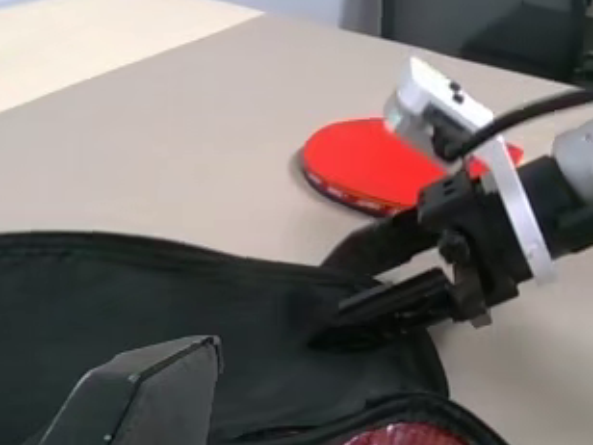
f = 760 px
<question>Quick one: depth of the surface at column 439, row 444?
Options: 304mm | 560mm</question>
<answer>304mm</answer>
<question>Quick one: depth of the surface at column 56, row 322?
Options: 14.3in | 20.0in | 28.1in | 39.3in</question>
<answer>14.3in</answer>
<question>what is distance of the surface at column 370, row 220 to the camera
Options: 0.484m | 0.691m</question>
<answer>0.484m</answer>
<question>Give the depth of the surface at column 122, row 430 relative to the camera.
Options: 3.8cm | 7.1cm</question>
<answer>7.1cm</answer>
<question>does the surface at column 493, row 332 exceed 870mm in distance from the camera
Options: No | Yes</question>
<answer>No</answer>
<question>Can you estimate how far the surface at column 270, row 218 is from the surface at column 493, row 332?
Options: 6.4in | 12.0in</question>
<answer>6.4in</answer>
